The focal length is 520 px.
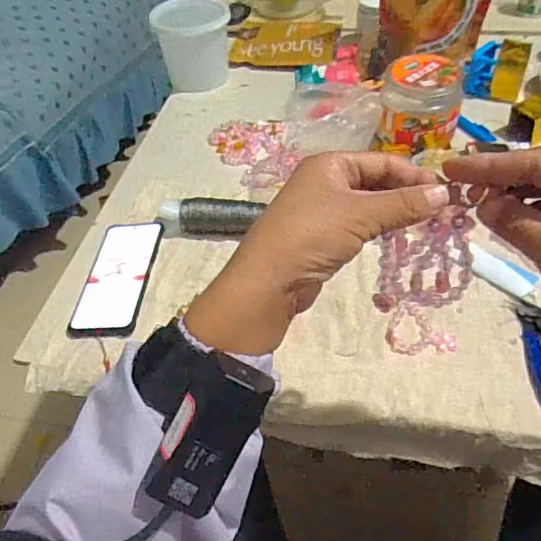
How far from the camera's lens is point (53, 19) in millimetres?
1298

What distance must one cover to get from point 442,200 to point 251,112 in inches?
23.45

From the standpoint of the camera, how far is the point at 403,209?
0.286m

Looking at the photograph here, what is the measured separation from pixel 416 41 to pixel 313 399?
630mm

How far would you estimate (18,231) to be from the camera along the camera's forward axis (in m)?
1.185

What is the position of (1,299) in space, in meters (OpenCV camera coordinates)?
(-0.669, 0.072, 1.298)

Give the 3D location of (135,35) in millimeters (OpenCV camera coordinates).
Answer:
(-384, -667, 1483)

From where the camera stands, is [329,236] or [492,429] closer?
[329,236]

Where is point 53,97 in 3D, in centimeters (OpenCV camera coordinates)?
(-50.8, -40.5, 121.8)

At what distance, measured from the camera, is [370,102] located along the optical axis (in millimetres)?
605

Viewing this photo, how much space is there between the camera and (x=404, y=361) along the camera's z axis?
512 mm

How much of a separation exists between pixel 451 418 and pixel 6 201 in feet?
3.387

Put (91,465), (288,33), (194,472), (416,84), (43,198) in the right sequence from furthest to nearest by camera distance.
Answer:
(43,198)
(288,33)
(416,84)
(91,465)
(194,472)

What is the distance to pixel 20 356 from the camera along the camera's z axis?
0.549 metres

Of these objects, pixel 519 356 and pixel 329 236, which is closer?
pixel 329 236

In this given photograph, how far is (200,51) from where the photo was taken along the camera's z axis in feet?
2.819

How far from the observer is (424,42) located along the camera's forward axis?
83.7 centimetres

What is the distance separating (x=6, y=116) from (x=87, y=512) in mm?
1104

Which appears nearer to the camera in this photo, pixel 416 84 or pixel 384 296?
pixel 384 296

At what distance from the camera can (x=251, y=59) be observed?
919 mm

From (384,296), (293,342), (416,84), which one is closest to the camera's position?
(384,296)

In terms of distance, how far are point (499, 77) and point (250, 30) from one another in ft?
1.439

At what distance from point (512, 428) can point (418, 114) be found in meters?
0.411
